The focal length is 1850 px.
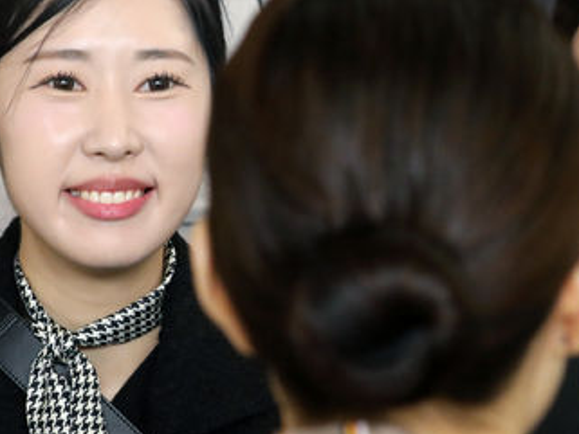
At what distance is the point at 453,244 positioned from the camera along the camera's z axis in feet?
3.07

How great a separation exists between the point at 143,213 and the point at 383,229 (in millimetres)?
988

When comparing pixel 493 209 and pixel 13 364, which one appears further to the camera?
pixel 13 364

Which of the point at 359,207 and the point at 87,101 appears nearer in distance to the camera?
the point at 359,207

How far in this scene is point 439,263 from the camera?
3.05 feet

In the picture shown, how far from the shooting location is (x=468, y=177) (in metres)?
0.93

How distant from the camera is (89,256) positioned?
188 cm

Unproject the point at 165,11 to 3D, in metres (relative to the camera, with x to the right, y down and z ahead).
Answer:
(-0.13, -0.22, 1.96)

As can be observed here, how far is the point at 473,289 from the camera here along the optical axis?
943mm

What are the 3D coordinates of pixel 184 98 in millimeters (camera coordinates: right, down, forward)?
(-108, -124, 1941)

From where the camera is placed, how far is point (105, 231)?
188 cm

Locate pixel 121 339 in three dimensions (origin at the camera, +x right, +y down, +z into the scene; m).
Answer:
(-0.17, 0.13, 1.92)

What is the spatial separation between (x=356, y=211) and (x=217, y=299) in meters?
0.15

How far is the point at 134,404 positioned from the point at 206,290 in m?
0.86

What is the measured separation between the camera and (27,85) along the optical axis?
1.90 meters

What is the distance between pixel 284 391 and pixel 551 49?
0.24m

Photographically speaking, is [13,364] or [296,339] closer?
[296,339]

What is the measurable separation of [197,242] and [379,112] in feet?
0.64

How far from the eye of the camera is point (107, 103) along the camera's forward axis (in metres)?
1.90

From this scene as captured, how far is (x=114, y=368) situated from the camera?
1.94m

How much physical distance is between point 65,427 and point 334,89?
0.96 m
